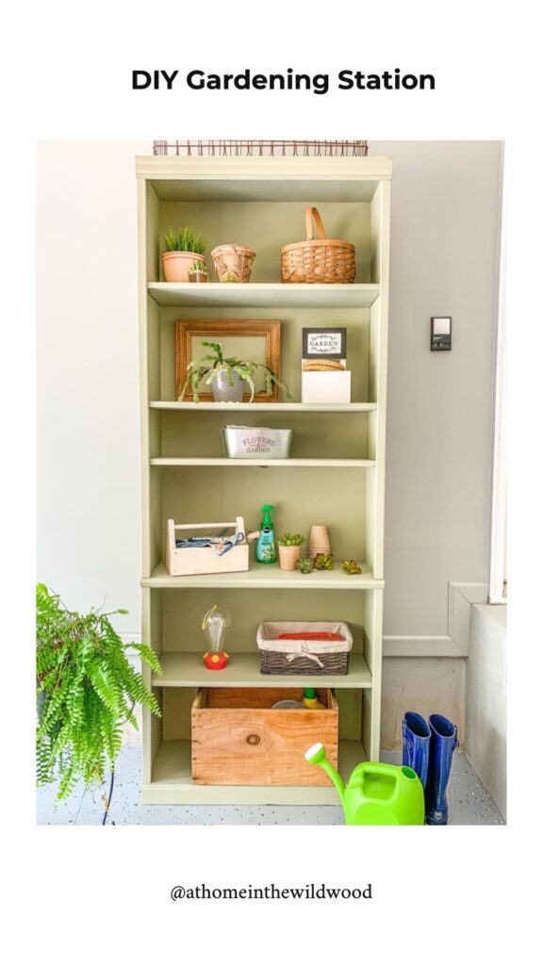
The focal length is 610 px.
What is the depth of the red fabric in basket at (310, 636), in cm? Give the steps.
Edge pixels: (278, 635), (343, 636)
Physical size ≈ 21.2 cm
Size in pixels = √((343 - 278)² + (636 - 635)²) = 65 px
Depth = focal length × physical size / size in pixels = 610 × 21.2 / 65 = 199.0 cm
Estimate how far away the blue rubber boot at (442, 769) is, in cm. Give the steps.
Edge pixels: (443, 716), (439, 825)
Physical size ≈ 30.6 cm
Size in pixels = √((443 - 439)² + (825 - 716)²) = 109 px
Depth = focal length × physical size / size in pixels = 610 × 30.6 / 109 = 171.2 cm
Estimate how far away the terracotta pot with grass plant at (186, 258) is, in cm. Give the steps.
Edge pixels: (184, 227), (184, 283)
Physical size ≈ 16.9 cm
Size in pixels = 283 - 227 = 56 px
Depth = focal length × physical size / size in pixels = 610 × 16.9 / 56 = 184.1 cm
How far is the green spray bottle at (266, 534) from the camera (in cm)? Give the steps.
Edge pixels: (266, 504), (266, 564)
Physical size ≈ 19.9 cm
Size in pixels = 564 - 504 = 60 px
Depth = focal length × physical size / size in pixels = 610 × 19.9 / 60 = 202.3 cm
